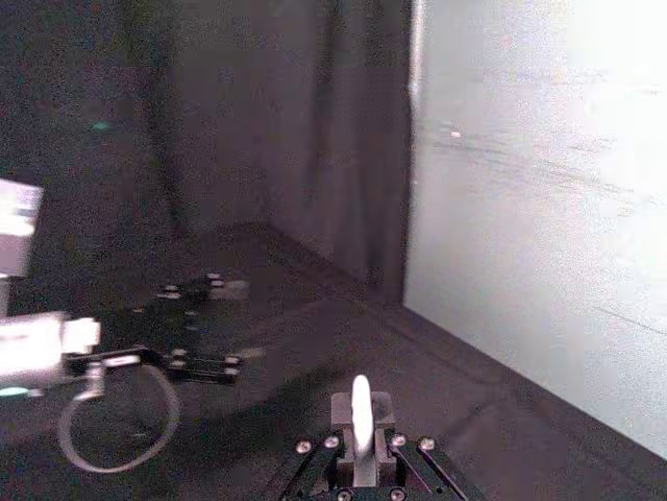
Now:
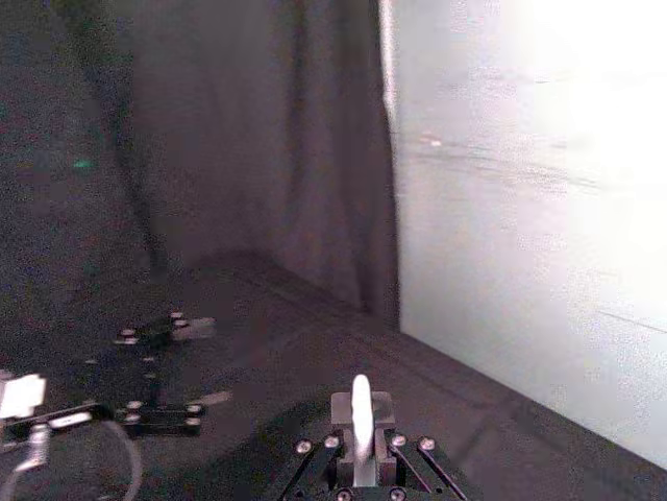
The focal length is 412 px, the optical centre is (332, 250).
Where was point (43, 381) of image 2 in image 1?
[98, 324]
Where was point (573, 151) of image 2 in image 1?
[589, 153]
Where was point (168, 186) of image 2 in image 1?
[193, 155]
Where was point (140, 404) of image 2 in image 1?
[183, 352]
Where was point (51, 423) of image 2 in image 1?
[105, 362]
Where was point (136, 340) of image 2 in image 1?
[178, 296]
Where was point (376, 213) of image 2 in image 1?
[391, 197]
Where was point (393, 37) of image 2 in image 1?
[423, 24]
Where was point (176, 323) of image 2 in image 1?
[213, 283]
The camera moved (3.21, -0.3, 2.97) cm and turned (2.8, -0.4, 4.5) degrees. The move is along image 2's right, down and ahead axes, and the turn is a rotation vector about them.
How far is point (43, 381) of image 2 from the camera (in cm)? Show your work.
In image 1: (98, 324)
Lens distortion: small
Without the rotation = (98, 324) rotated by (-2.8, 0.4, -4.5) degrees = (107, 363)
Shift in x = 107 − 43 = 64 px
Pixels from centre = 107 − 332 = -225 px
Depth = (focal length × move right − pixels from centre × move ahead) ÷ shift = (412 × 3.21 − (-225) × 2.97) ÷ 64 = (1322.52 − (-668.25)) ÷ 64 = 1990.77 ÷ 64 = 31.1 cm
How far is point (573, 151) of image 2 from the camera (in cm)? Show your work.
In image 1: (589, 153)
Lens distortion: small
Without the rotation = (589, 153) rotated by (-2.8, 0.4, -4.5) degrees = (582, 154)
Shift in x = 582 − 573 = 9 px, too small to triangulate
Depth by eye ≈ 58.8 cm
